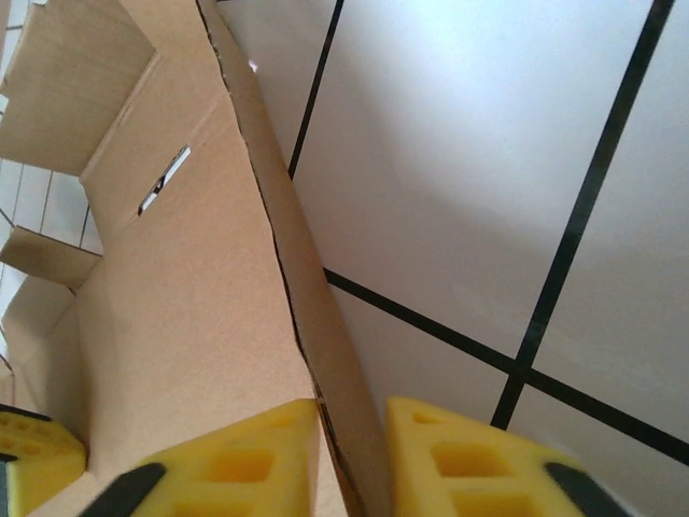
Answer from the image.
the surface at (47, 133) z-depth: 24.0 centimetres
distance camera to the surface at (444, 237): 11.6 centimetres
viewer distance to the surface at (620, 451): 8.6 centimetres
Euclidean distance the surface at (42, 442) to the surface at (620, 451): 28.5 centimetres
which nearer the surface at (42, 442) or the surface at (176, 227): the surface at (176, 227)
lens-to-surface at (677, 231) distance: 8.3 centimetres
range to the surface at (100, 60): 21.2 centimetres
